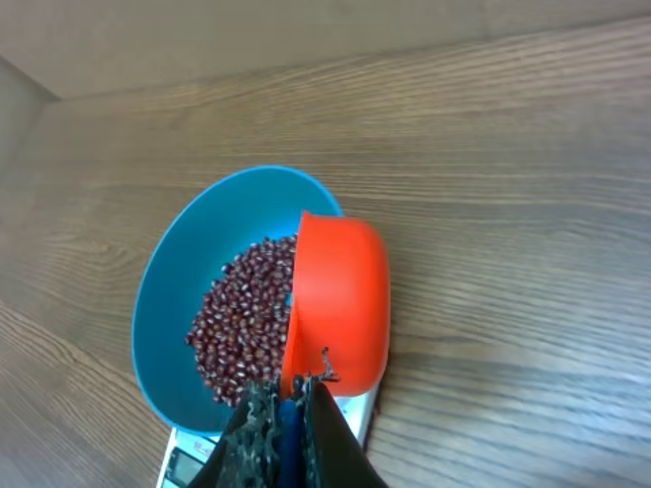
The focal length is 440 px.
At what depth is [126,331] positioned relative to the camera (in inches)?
17.78

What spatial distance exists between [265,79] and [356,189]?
221mm

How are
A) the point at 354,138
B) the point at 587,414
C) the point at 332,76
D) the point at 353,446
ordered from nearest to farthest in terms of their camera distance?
1. the point at 353,446
2. the point at 587,414
3. the point at 354,138
4. the point at 332,76

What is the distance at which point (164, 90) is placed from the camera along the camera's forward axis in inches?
24.74

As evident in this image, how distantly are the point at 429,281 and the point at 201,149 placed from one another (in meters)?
0.332

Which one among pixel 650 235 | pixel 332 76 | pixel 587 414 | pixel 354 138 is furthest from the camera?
pixel 332 76

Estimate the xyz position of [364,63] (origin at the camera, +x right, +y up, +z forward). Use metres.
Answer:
(0.038, 0.182, 0.443)

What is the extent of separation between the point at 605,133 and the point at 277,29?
1.054ft

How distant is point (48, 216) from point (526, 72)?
660mm

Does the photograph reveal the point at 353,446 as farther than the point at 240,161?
No

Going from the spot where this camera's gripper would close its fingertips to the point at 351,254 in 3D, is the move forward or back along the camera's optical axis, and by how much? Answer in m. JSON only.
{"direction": "forward", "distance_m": 0.040}

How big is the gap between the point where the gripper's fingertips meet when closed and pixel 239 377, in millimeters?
200

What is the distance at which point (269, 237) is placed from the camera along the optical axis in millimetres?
340

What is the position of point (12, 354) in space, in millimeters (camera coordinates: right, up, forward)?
(-402, -142, 541)

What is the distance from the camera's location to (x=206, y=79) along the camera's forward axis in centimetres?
58.2

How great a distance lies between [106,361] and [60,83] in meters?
0.565

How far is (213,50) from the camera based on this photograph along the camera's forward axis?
0.526m

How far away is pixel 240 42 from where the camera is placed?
49.4cm

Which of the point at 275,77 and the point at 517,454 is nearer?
the point at 517,454

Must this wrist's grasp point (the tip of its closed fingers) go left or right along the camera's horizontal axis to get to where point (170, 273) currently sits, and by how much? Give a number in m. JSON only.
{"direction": "left", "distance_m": 0.109}

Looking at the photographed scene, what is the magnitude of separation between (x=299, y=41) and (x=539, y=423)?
1.335 feet

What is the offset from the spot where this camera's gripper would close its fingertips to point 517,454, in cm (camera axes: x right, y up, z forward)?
(11.2, -8.3, 15.5)

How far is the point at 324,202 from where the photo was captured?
0.868 feet

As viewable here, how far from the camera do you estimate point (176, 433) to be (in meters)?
0.340

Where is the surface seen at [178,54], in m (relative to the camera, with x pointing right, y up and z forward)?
(-0.190, 0.245, 0.556)

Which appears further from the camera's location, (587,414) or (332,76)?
(332,76)

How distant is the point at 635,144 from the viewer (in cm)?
28.9
